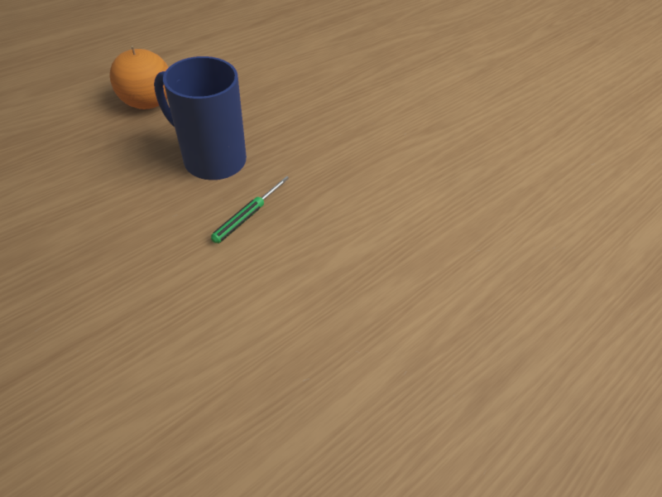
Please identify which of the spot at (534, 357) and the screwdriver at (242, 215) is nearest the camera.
the spot at (534, 357)
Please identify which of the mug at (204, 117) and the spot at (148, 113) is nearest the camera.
the mug at (204, 117)
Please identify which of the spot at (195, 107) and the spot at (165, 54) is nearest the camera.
the spot at (195, 107)
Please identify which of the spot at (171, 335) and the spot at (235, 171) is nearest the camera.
the spot at (171, 335)
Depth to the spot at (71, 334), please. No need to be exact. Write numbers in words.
forty-two centimetres
